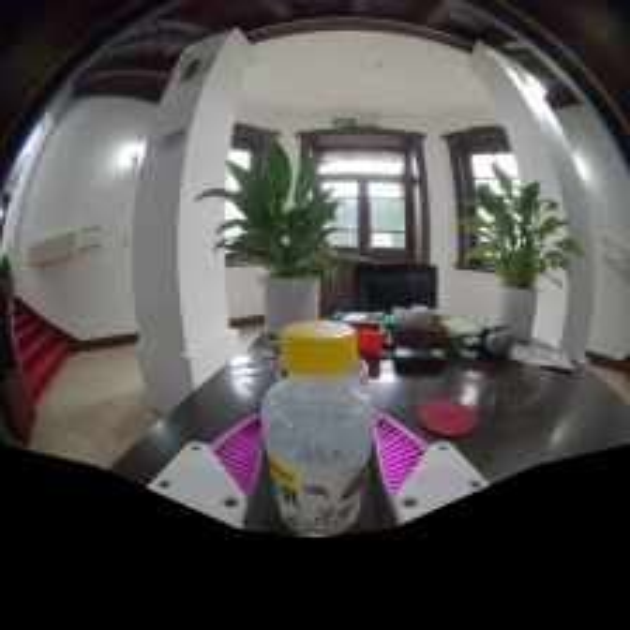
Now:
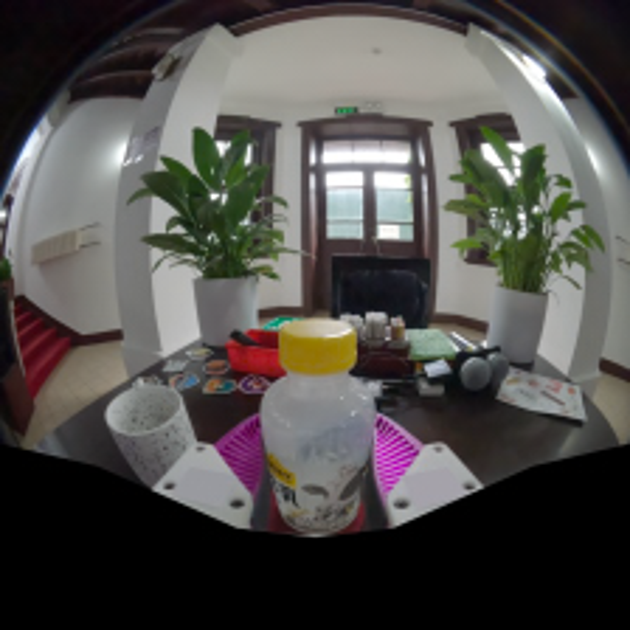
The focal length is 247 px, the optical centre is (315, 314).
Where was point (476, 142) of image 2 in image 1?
[467, 153]
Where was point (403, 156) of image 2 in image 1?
[396, 167]
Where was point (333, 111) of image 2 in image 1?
[330, 122]
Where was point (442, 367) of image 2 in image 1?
[475, 339]
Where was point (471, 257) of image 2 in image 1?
[461, 263]
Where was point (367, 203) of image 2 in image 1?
[361, 213]
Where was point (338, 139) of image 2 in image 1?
[334, 149]
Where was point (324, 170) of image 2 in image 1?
[321, 180]
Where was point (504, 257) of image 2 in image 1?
[504, 263]
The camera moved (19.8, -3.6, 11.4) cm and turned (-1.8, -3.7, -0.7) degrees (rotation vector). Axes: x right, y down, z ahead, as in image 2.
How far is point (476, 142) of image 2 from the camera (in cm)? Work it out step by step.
Match in image 1: (467, 153)
Lens distortion: too large to triangulate
Estimated depth ≈ 216.8 cm
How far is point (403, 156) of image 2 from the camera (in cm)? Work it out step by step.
Match in image 1: (396, 167)
Lens distortion: too large to triangulate
Estimated depth ≈ 293.6 cm
